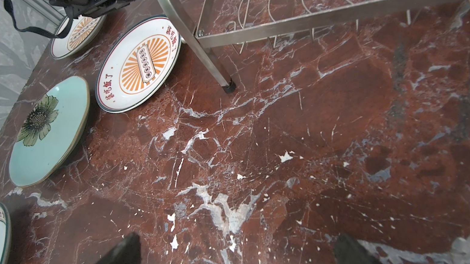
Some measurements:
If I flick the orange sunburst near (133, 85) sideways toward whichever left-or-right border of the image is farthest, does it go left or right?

right

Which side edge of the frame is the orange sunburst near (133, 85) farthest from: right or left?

right

